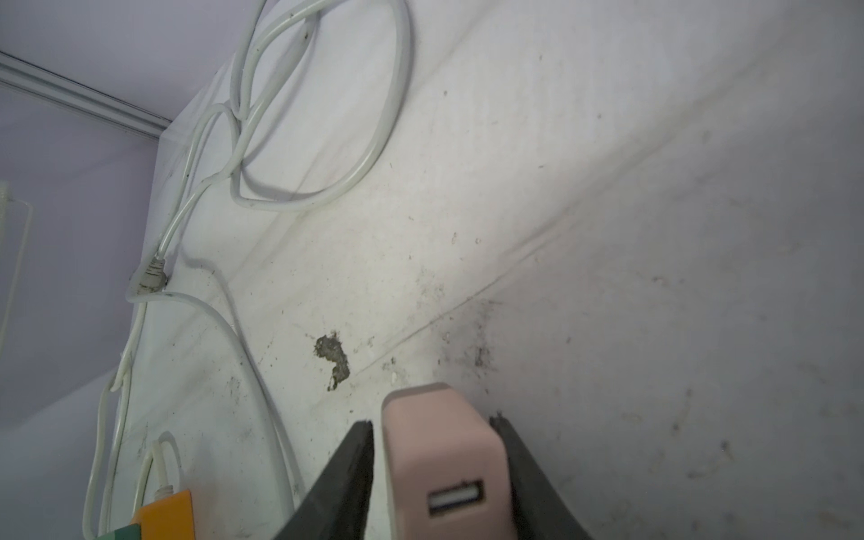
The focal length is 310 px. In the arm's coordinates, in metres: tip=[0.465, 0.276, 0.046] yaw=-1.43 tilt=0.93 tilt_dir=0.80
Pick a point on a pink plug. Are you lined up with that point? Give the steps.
Pink plug: at (434, 449)
Going straight down, the gripper lands at: (464, 417)
Error right in the picture ≈ 0.020 m, after correcting for the viewing angle (in raw pixels, the point is left of the landing spot)
Error up in the picture ≈ 0.005 m, after correcting for the viewing angle (in raw pixels, the point is below the landing spot)
Picture right, in the arm's axes = (cos(yaw), sin(yaw)) = (cos(-1.43), sin(-1.43)) = (0.140, -0.990)
Picture up, in the arm's axes = (-sin(yaw), cos(yaw)) = (0.990, 0.140)
Move = error right × picture right + error up × picture up = 0.020 × (0.140, -0.990) + 0.005 × (0.990, 0.140) = (0.008, -0.019) m
Goal = tip + move = (0.465, 0.276) + (0.008, -0.019) = (0.473, 0.257) m
Distance to move = √(0.008² + (-0.019)²) = 0.021 m
Lined up (within 0.02 m)? 0.021 ≥ 0.02, so no
